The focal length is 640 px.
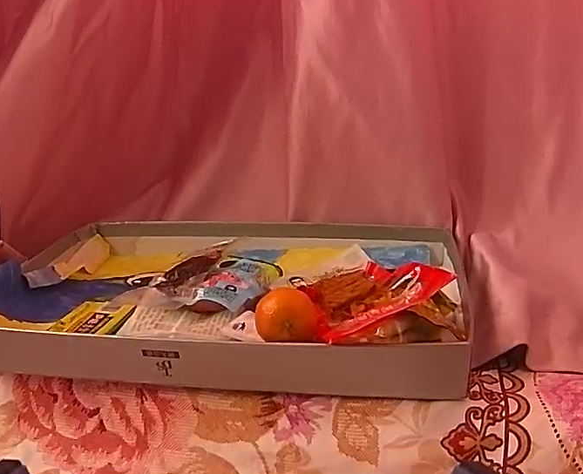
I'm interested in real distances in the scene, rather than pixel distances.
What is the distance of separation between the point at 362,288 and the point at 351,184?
202 millimetres

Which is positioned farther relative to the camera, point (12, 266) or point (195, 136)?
point (195, 136)

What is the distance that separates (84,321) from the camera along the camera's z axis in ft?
1.476

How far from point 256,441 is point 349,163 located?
29.6cm

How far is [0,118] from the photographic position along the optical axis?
1.849ft

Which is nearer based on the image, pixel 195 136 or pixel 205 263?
pixel 205 263

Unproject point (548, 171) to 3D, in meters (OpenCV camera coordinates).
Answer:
(0.244, -0.066, 0.579)

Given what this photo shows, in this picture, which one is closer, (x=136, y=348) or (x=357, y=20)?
(x=136, y=348)

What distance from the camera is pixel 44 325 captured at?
1.546ft

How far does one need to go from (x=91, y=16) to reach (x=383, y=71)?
0.906 feet

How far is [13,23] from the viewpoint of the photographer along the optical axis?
2.008 feet

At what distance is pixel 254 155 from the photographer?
66.3 cm

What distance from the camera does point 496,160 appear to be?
1.963ft

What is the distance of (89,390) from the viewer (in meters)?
0.415

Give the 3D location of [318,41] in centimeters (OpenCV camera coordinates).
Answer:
(2.6, -17.7, 56.8)

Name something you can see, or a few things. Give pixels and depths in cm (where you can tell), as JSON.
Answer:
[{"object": "red crinkled packet", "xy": [387, 299], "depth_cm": 38.3}, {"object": "shallow grey box", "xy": [208, 362], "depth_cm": 37.3}, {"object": "orange", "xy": [286, 313], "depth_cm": 36.7}, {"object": "yellow-labelled pack", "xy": [90, 320]}, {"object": "blue wrapper", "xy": [12, 287], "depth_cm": 48.8}, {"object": "pink curtain", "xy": [496, 53], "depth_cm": 59.5}]

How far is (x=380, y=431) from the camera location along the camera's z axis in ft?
1.178

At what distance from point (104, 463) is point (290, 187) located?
31.8 centimetres
